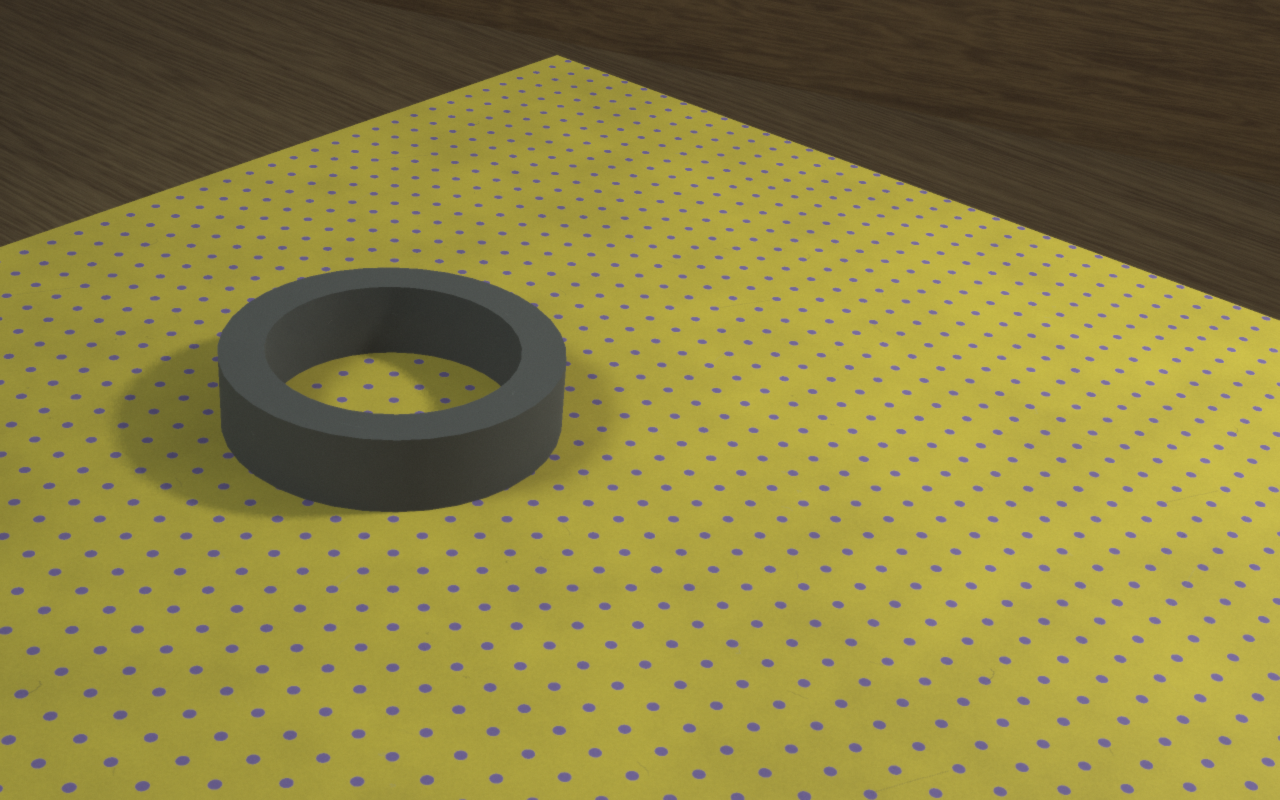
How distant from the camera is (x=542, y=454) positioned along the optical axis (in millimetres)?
510

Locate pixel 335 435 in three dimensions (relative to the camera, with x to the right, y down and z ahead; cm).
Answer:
(-8.3, 1.0, 47.3)

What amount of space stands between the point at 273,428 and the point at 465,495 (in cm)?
5.6

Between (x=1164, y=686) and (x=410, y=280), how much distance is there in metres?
0.26

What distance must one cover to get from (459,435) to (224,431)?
78 millimetres

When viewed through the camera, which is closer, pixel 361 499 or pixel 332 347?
pixel 361 499

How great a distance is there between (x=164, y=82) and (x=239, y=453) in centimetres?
247.4

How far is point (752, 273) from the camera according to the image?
0.63 m

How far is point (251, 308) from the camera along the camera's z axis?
52.9 cm

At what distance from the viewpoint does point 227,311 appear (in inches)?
22.62

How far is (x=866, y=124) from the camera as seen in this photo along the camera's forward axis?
292.4cm

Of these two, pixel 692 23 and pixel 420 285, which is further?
pixel 692 23

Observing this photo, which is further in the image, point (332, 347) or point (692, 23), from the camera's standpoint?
point (692, 23)

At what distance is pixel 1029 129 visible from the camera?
2.94 metres

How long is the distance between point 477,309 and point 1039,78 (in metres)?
2.51

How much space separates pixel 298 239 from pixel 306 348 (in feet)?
0.30

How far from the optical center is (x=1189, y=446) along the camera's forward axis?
21.75 inches

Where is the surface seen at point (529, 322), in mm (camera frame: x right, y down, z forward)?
(-34, -24, 536)

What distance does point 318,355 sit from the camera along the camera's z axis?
54.8cm

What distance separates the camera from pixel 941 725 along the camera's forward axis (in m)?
0.43

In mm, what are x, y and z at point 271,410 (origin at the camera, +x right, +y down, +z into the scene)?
(-102, 3, 481)

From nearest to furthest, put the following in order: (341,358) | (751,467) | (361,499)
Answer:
(361,499), (751,467), (341,358)

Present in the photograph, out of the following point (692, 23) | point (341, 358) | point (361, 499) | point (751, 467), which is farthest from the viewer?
point (692, 23)
